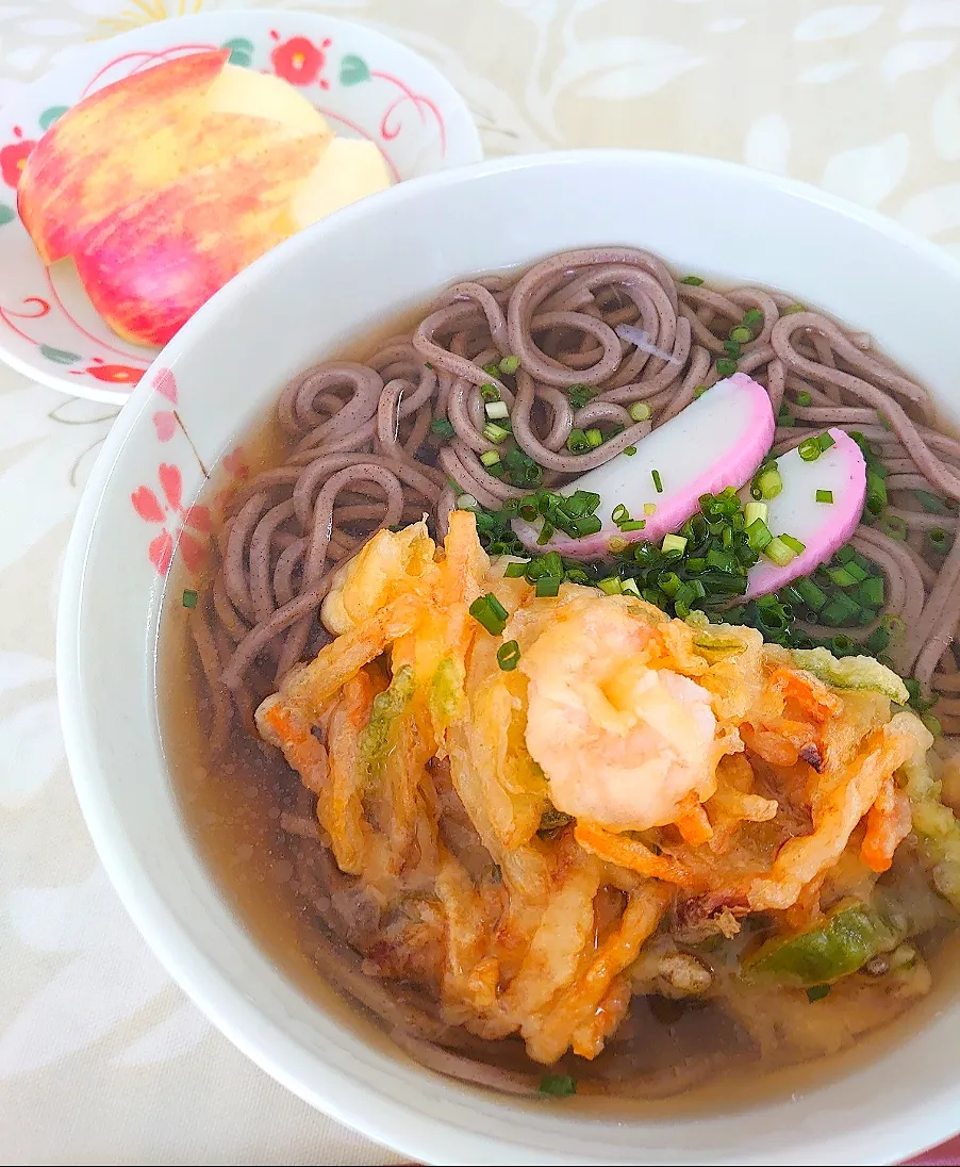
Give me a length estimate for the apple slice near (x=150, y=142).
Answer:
approx. 6.8 centimetres
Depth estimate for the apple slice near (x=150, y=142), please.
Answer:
approx. 29.0 centimetres
